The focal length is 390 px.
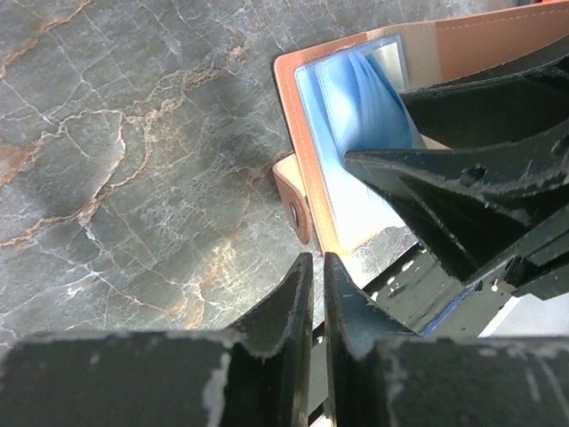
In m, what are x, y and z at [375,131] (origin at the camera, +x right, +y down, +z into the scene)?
(0.043, -0.039, 0.178)

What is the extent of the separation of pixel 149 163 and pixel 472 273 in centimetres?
13.3

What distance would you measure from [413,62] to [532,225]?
0.116m

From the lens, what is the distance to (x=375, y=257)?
224 mm

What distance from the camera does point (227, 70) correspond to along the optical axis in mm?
156

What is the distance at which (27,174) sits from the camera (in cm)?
12.9

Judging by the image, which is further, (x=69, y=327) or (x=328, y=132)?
(x=328, y=132)

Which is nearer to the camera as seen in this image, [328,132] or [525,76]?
[525,76]

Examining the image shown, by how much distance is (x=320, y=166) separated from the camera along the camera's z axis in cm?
18.0

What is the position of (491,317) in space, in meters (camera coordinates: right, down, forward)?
(0.177, 0.089, 0.312)

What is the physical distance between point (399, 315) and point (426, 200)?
0.396ft

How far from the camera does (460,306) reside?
28.1 cm

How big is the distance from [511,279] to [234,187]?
0.396ft

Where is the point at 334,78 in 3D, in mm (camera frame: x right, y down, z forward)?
(23, -60, 170)

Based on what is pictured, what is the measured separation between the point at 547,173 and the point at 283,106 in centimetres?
11.4

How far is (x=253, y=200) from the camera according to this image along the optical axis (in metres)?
0.174

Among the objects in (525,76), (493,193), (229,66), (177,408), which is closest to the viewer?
(177,408)

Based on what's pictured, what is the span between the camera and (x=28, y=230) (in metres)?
0.132

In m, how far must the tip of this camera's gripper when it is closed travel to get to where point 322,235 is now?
0.043

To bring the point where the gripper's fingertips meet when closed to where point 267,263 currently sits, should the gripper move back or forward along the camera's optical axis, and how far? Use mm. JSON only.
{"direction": "forward", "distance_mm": 35}

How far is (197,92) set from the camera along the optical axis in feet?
0.499

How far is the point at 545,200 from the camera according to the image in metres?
0.100

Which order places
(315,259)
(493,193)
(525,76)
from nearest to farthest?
1. (493,193)
2. (525,76)
3. (315,259)

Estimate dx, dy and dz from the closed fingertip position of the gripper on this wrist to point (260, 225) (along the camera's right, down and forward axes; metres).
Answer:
(-0.024, -0.014, 0.029)

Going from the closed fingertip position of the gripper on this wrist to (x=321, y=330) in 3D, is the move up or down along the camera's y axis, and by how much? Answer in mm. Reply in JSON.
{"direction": "down", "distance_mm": 46}

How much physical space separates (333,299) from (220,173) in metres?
0.086
